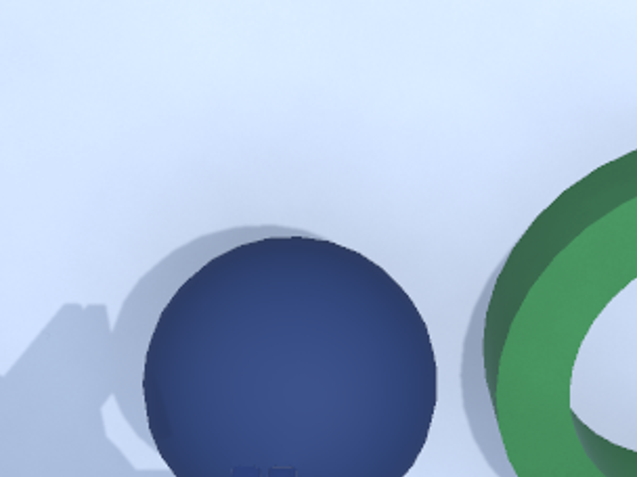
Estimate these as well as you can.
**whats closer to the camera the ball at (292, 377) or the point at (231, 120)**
The ball at (292, 377)

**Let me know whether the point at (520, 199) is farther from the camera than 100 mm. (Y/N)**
Y

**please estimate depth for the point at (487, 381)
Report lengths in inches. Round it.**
11 in

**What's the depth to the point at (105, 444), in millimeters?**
297 mm

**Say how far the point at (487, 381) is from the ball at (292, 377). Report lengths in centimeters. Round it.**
8 cm

